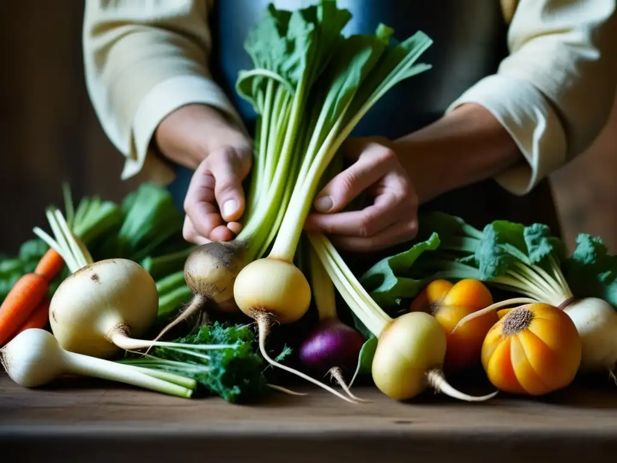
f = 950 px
What would you say the width of the orange pumpkin at pixel <532, 350> is? (in inches) No need to be exact. Digits only.
4
how long the white turnip at pixel <396, 337> in real life
(in inches) No need to be exact. Digits only.
8
Which is further into the scene, the carrot at pixel <36, 317> or the white turnip at pixel <396, 337>?
carrot
How much jaw opening does the turnip root at pixel <103, 301> require? (in inches) No need to be exact. Digits only.
4
how long the pale root vegetable at pixel <314, 134> is? (in inches) No need to be exact. Digits only.
16
Measure how far the orange pumpkin at pixel <532, 350> and the bundle of greens at pixel <216, 363> are from each other. (in inches) No need to be exact. Digits only.
11
